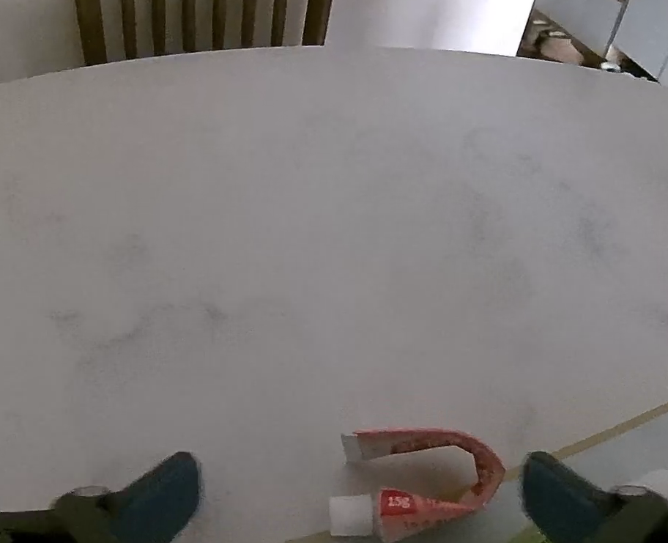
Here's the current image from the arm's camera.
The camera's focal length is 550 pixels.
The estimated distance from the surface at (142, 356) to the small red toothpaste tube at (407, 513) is 11 cm.
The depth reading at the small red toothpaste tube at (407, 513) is 14 cm.
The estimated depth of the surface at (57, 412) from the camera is 17 cm.
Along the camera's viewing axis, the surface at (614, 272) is 24 cm out.
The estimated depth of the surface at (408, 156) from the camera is 28 cm.
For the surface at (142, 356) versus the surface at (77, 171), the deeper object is the surface at (77, 171).
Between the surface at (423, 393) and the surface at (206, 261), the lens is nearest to the surface at (423, 393).
